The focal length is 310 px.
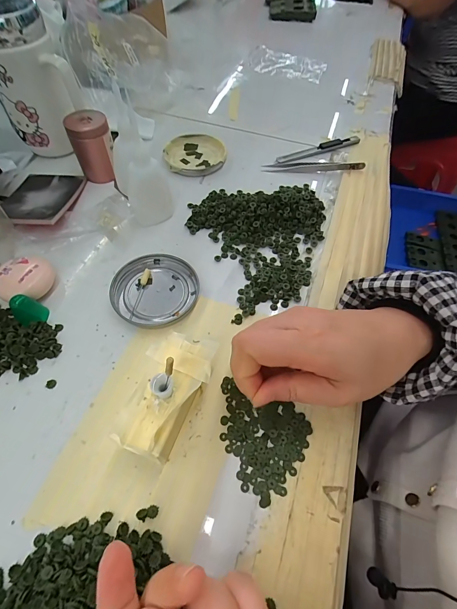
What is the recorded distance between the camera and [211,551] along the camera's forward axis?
19.2 centimetres

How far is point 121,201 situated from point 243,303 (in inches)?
6.56

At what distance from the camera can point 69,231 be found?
0.322 meters

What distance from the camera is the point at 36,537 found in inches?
7.56

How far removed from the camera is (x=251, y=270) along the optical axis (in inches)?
12.18

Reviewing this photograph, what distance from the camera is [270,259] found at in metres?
0.319

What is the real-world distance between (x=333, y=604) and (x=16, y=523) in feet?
0.659

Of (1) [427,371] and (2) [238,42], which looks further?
(2) [238,42]

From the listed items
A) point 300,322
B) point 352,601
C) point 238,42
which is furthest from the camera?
point 238,42

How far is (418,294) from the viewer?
21.2cm

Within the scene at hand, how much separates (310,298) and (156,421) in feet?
0.578

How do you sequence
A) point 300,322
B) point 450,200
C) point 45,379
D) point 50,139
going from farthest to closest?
point 450,200 > point 50,139 > point 45,379 > point 300,322

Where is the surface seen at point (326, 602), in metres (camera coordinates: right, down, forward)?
(0.058, 0.175, 0.181)

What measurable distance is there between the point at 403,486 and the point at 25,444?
0.997ft

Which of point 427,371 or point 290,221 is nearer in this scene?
point 427,371

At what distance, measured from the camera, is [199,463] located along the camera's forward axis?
0.717 ft

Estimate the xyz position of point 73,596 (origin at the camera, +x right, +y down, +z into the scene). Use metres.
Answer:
(-0.085, 0.161, 0.170)

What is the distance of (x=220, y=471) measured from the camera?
216 mm

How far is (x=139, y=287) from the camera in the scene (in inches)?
11.58

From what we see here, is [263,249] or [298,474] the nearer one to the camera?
[298,474]

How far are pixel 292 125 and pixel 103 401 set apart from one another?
62.6 centimetres

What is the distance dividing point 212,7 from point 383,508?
1068mm

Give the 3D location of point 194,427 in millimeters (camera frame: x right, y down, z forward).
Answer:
(-26, 92, 230)
